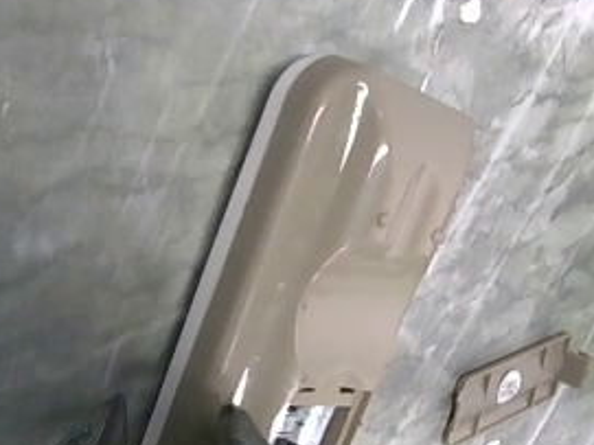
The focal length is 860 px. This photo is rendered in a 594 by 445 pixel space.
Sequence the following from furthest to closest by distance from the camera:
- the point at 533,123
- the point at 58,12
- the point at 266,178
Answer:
the point at 533,123, the point at 266,178, the point at 58,12

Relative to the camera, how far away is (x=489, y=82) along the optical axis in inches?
7.86

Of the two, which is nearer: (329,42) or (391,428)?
(329,42)

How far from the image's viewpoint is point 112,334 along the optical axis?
146mm

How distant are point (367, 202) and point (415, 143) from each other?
15 mm

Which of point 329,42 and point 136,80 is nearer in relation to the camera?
point 136,80

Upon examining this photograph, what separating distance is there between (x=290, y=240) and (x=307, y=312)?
0.01m

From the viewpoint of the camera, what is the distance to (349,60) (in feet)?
0.49

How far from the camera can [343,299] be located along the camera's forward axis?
0.16m

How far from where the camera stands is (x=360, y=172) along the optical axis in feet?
0.49

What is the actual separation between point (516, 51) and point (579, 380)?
0.12 metres

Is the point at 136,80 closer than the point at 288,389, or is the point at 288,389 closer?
the point at 136,80

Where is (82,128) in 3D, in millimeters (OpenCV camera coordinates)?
(-32, -14, 129)

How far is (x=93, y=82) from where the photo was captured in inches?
5.05

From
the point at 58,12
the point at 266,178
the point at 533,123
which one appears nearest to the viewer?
the point at 58,12

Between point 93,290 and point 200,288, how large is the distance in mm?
21

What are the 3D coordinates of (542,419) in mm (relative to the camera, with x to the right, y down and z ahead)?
(82, 66, 290)

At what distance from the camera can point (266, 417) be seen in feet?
0.51

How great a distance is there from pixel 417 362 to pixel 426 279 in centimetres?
2.4

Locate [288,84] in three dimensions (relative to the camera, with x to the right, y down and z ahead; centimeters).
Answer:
(-0.2, -2.3, 15.0)

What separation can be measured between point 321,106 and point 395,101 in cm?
1.6

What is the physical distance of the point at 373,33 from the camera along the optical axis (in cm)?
16.8

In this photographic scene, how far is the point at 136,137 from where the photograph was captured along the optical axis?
13.7 centimetres
